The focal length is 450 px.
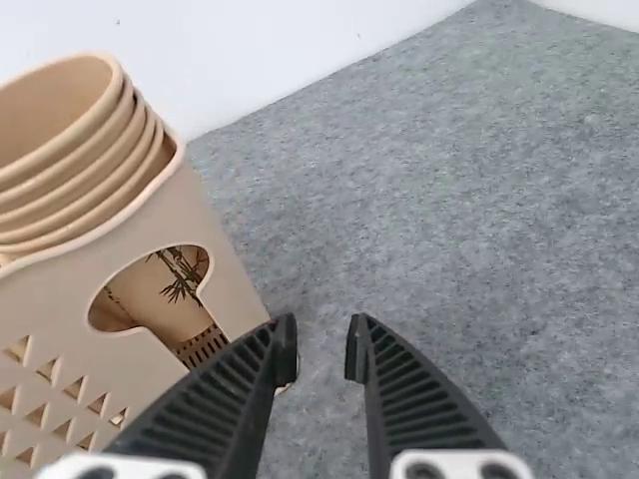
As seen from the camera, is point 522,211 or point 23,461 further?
point 522,211

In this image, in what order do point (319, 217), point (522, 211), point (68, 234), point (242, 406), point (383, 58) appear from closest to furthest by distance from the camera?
point (242, 406) → point (68, 234) → point (522, 211) → point (319, 217) → point (383, 58)

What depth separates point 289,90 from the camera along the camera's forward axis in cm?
51.3

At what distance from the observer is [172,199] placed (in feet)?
0.521

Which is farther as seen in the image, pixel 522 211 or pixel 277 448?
pixel 522 211

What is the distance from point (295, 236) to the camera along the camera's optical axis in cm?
33.2

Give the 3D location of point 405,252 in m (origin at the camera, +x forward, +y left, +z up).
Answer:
(0.300, -0.051, -0.009)

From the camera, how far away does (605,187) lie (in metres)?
0.299

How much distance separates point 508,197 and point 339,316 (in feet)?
0.475

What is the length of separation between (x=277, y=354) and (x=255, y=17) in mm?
426

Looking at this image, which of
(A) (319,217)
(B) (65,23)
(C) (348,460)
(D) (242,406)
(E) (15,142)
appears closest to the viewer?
(D) (242,406)

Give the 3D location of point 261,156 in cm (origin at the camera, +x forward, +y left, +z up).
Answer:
(40.9, 6.2, 7.6)

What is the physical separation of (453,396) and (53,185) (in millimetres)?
127

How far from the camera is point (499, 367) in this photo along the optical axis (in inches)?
9.38

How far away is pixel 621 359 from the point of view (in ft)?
0.744

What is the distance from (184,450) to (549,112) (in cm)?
37.3

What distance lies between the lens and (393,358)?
0.344 ft

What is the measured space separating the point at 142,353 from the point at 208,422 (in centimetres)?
12.2

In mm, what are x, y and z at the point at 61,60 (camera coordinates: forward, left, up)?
(170, 101, 68)

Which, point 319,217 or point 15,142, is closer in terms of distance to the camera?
point 15,142

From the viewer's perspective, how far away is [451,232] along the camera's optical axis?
0.995ft

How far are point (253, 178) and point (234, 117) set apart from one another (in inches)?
5.68

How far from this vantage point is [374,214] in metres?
0.330
